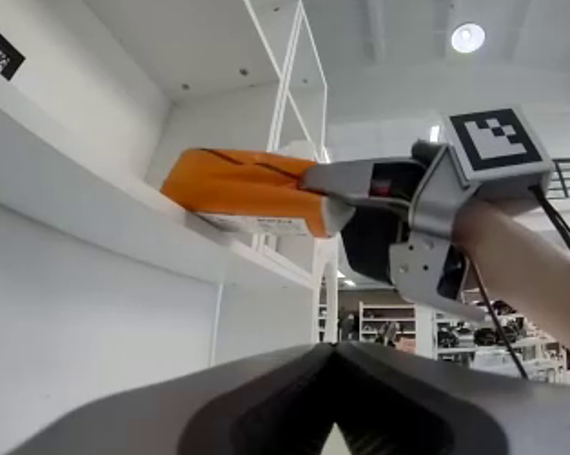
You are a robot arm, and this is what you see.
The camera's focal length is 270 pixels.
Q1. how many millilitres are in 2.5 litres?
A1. 2500 millilitres

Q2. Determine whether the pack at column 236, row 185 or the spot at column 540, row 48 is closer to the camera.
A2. pack at column 236, row 185

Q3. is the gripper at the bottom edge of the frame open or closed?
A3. Its dark fingers look closed or nearly closed, meeting near the middle of the bottom edge.

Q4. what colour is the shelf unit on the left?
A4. The shelf unit on the left is white.

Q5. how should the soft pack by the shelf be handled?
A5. Grip it gently but securely around the body so the soft wrapping doesn't get crushed or torn.

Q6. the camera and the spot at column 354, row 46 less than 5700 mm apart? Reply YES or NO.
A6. YES.

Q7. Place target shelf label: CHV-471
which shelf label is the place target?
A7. The place target is shelf label CHV-471.

